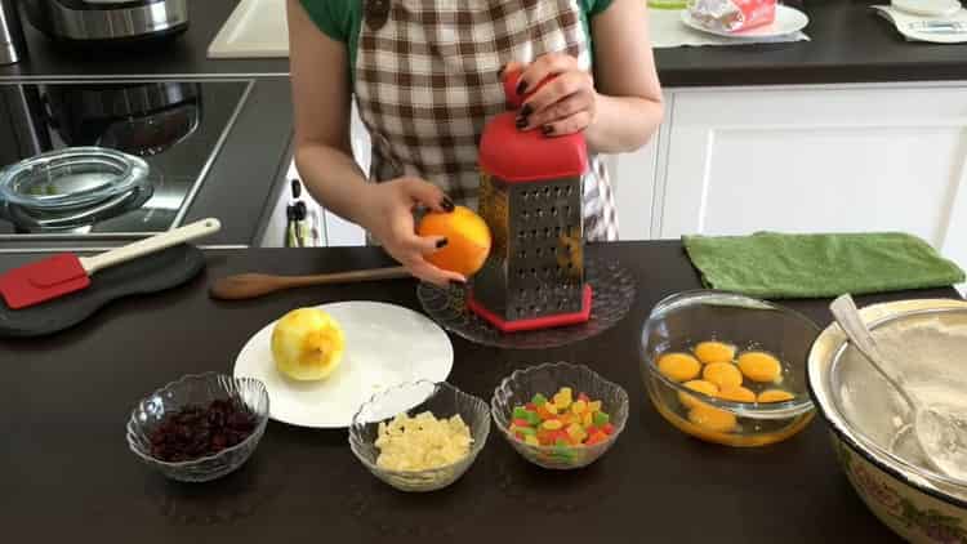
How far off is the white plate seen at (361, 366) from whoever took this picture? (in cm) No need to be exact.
138 cm.
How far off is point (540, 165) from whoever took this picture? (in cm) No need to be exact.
135 cm.
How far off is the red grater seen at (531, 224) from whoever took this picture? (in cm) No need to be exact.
138 cm.
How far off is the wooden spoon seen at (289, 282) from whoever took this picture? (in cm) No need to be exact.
150 cm.
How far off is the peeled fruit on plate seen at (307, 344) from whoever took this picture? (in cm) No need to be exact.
134 cm.
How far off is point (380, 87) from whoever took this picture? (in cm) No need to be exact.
156 cm.
